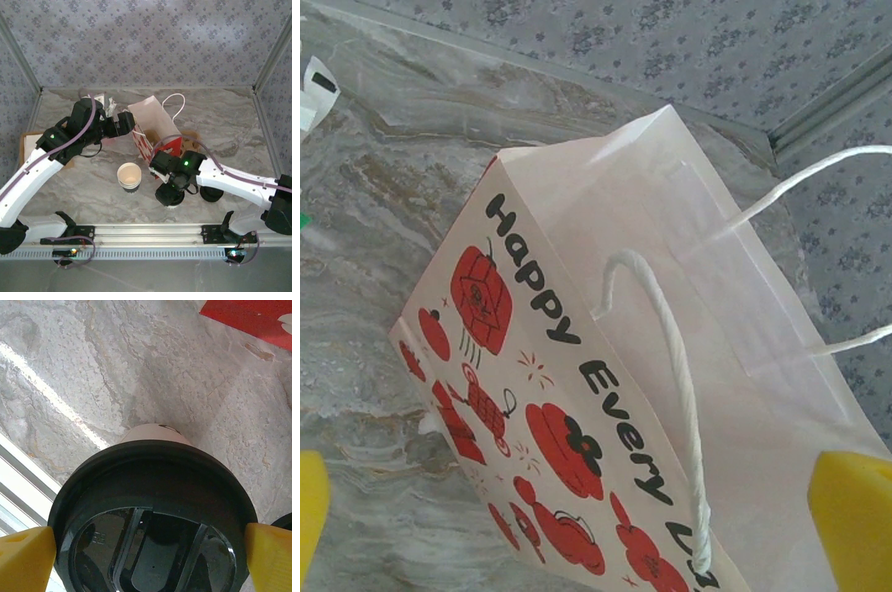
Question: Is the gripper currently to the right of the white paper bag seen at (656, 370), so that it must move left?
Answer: No

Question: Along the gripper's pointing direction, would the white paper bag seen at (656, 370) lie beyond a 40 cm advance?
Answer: No

